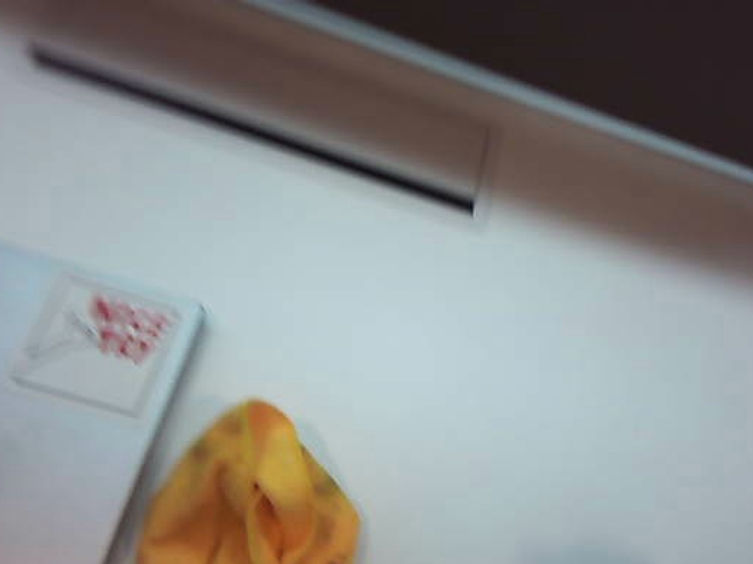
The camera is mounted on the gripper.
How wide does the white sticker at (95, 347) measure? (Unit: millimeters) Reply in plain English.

The span of the white sticker at (95, 347) from edge to edge is 78 millimeters.

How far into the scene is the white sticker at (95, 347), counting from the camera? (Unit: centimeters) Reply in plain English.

Along the camera's viewing axis, the white sticker at (95, 347) is 42.4 centimeters out.

